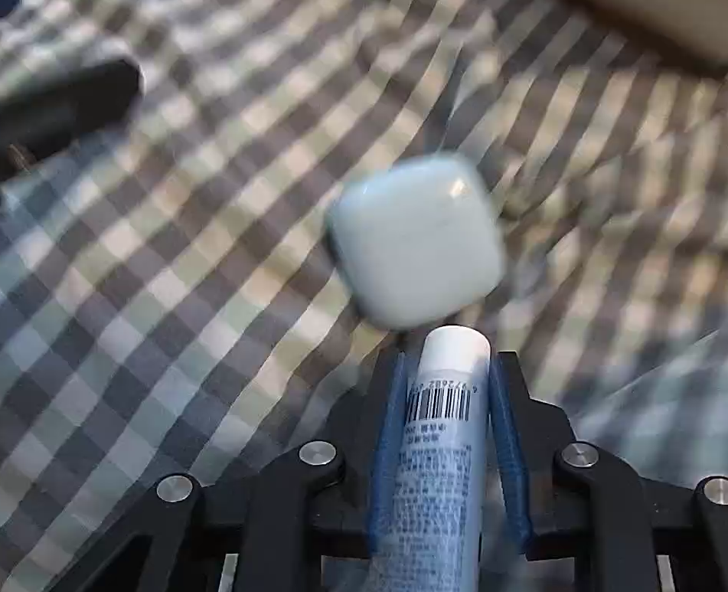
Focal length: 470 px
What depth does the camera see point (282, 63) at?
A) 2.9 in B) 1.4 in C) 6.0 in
C
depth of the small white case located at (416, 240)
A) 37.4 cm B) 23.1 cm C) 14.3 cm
C
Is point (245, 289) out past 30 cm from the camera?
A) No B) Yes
A
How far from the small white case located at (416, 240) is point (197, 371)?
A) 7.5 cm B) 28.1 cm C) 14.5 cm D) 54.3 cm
A
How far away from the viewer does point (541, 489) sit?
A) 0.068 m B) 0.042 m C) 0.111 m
A
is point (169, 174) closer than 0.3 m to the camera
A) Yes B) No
A
